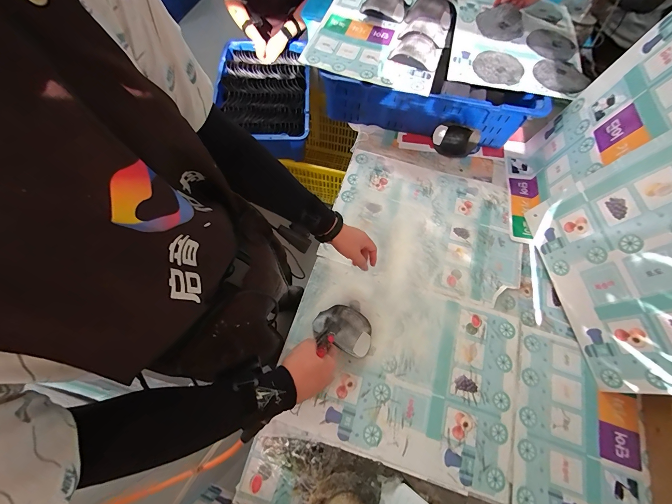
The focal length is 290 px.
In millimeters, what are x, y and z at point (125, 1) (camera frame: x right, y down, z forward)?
(-179, -213, 246)

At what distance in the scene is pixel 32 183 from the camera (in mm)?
181

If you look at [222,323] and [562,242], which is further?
[562,242]

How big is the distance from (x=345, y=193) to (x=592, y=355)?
2.412ft

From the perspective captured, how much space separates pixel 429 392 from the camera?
655mm

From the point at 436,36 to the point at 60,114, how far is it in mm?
1027

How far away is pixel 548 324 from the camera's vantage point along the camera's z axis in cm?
73.3

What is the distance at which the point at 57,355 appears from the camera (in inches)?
8.32

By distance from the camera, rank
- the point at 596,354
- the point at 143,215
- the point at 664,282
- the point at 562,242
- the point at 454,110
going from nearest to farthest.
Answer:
the point at 143,215
the point at 664,282
the point at 596,354
the point at 562,242
the point at 454,110

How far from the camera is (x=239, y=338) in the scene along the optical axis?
47.8 cm

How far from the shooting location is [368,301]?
28.87 inches

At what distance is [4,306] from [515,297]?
0.894 m

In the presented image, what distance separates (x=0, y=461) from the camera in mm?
213

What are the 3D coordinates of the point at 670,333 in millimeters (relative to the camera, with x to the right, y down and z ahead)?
(648, 158, 559)

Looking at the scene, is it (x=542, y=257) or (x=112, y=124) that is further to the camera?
(x=542, y=257)

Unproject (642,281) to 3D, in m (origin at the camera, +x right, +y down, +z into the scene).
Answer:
(0.636, 0.061, 0.598)

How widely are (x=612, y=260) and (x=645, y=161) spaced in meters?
0.216

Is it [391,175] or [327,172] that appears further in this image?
[327,172]

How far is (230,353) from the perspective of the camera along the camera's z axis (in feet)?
1.582

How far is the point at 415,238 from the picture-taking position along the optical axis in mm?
809

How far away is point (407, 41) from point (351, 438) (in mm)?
1070

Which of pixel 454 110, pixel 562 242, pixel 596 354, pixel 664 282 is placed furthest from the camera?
pixel 454 110

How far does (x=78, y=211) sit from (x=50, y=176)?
0.028 m
